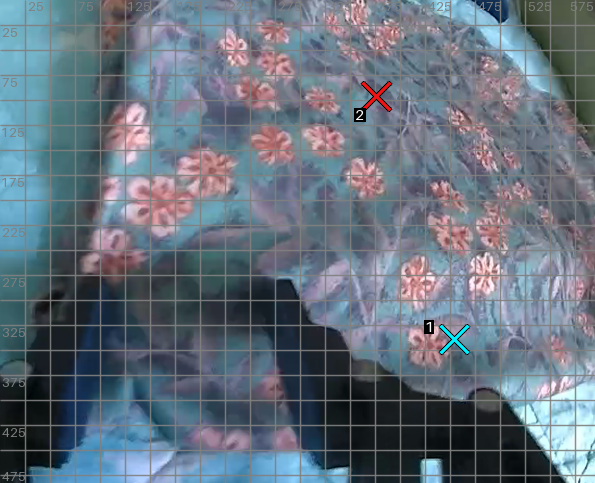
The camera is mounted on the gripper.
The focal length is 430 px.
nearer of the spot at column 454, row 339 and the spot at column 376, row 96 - The spot at column 454, row 339.
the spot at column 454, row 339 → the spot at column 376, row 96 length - 12.3 cm.
